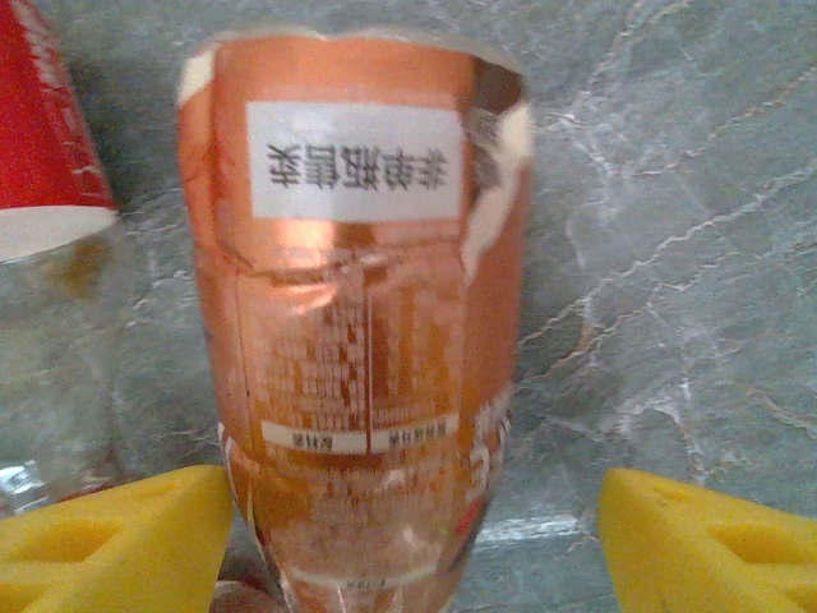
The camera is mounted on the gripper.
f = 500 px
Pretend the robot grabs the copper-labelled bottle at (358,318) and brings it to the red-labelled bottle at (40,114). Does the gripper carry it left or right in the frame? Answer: left
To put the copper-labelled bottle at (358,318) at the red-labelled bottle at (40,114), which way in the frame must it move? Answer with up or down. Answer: up
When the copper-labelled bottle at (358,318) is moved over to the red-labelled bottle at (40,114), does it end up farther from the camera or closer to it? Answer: farther
